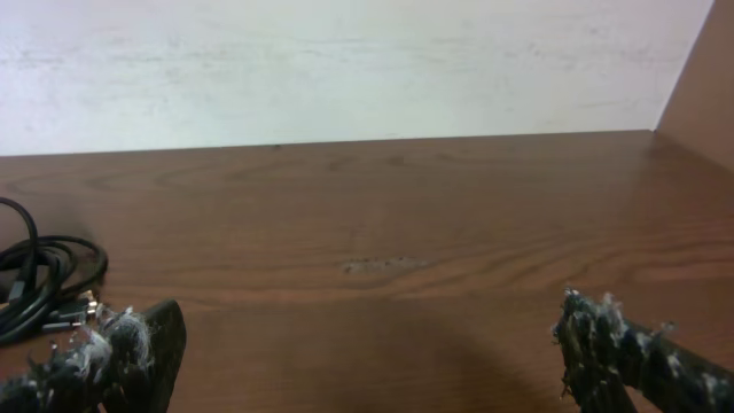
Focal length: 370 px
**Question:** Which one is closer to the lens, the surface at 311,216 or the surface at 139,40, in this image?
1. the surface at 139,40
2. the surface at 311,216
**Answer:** 2

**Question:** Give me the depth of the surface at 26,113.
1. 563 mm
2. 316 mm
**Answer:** 1

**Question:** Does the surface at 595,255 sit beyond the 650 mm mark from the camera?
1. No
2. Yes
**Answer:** 1

